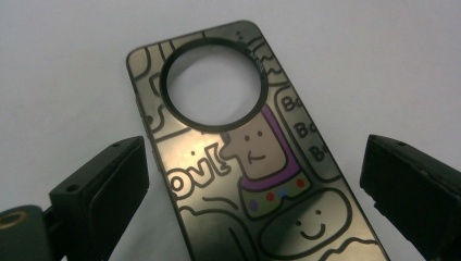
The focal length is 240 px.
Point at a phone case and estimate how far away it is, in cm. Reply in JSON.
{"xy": [264, 202], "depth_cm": 10.5}
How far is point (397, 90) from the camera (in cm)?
14.9
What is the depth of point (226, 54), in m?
0.146
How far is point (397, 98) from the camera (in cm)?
14.7
